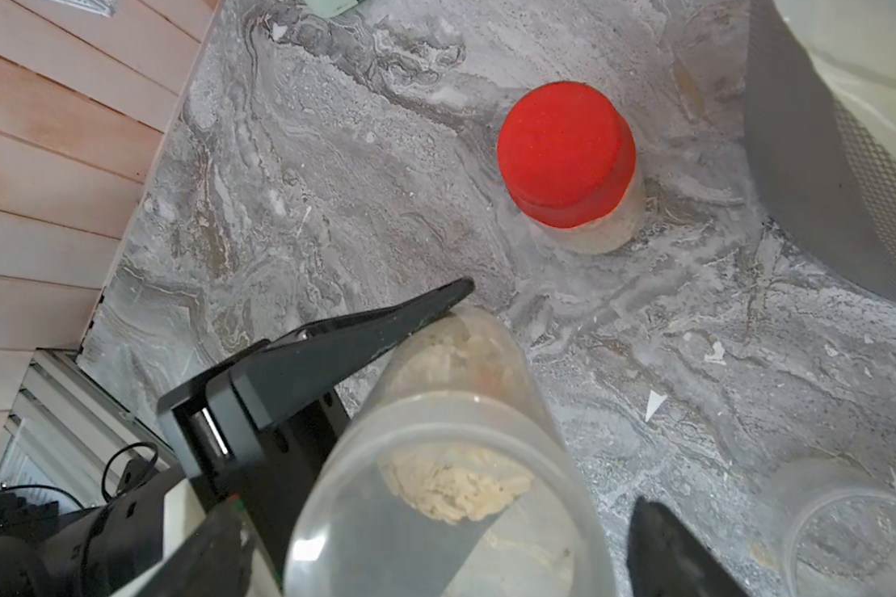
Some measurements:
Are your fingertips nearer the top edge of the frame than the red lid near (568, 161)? no
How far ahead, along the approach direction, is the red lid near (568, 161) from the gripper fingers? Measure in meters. approximately 0.198 m
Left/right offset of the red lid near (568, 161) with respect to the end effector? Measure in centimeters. right by 6.1 cm
